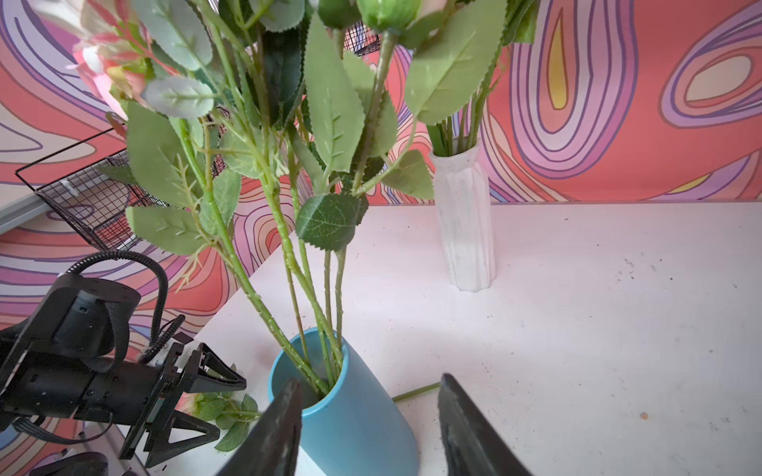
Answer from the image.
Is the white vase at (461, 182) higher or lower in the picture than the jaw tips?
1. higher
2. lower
1

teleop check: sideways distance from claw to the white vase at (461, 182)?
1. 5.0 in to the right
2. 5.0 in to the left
1

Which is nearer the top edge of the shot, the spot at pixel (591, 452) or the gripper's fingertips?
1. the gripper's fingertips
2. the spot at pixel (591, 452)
1

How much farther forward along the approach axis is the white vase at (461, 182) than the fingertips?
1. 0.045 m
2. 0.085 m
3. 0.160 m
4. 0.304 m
4

